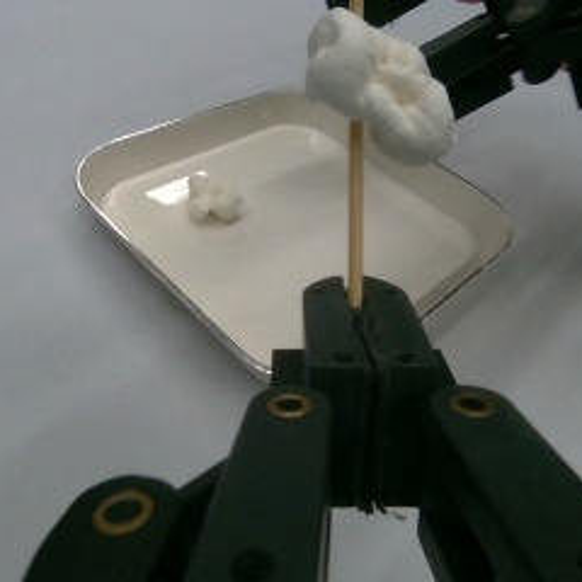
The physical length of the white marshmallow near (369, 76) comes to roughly 4 cm.
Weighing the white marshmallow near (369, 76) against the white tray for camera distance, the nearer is the white marshmallow.
